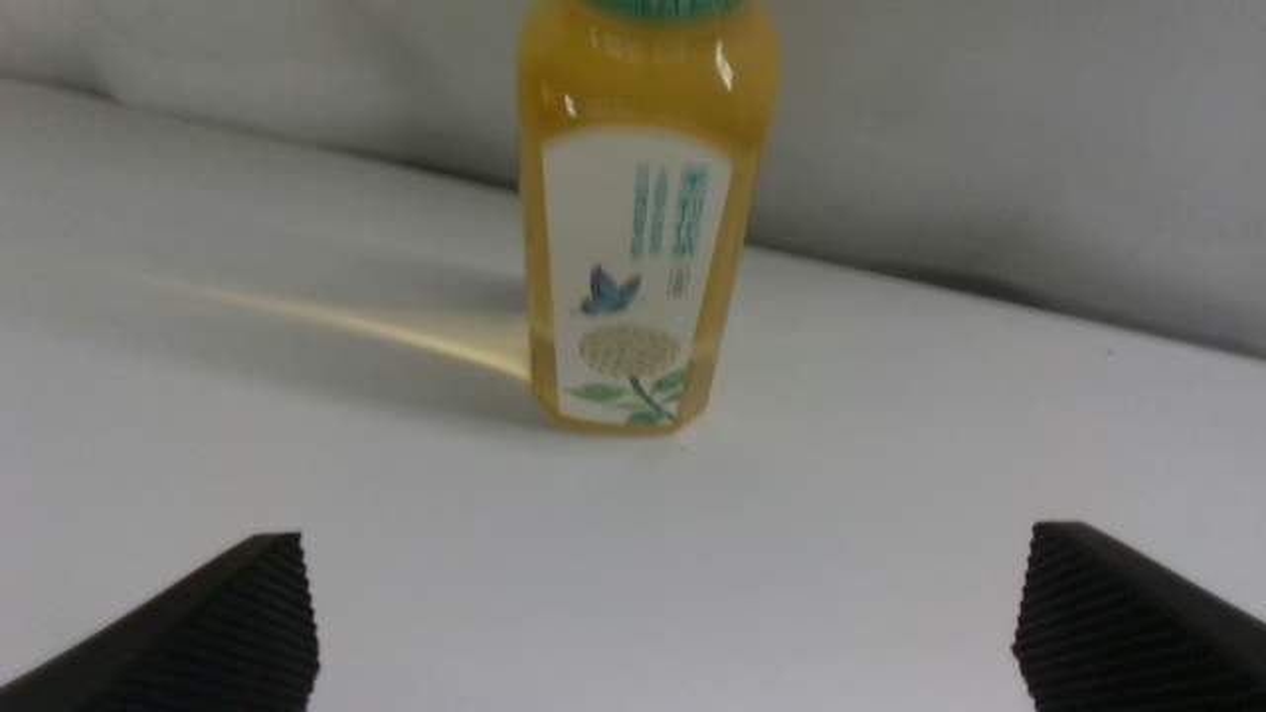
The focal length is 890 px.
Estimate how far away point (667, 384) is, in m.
0.277
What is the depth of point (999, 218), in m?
0.350
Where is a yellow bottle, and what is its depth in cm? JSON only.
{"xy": [647, 72], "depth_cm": 19.6}
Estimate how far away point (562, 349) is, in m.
0.265
